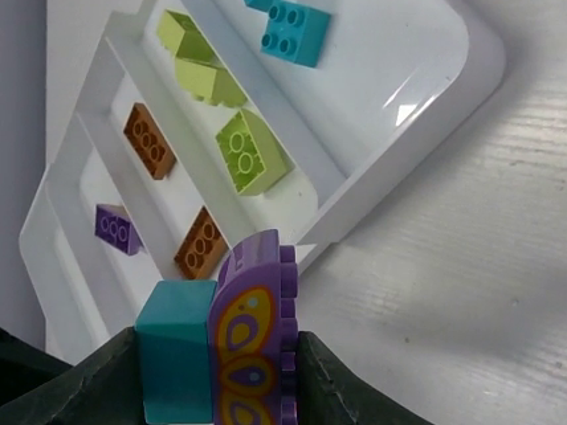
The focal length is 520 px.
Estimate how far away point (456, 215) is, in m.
0.265
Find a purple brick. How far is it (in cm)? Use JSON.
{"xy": [114, 227], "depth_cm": 47.0}
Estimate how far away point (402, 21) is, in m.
0.270
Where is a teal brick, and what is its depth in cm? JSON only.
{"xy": [170, 326], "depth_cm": 13.8}
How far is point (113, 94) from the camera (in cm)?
47.6
